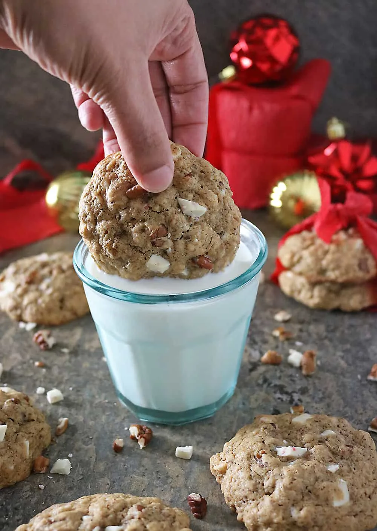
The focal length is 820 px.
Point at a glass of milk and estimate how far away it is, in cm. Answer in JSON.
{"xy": [175, 332], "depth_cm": 41.0}
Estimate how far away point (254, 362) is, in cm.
48.2
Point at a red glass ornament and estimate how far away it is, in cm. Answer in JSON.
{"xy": [264, 50], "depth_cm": 56.5}
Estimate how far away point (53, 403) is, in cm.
45.7
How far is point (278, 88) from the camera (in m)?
0.596
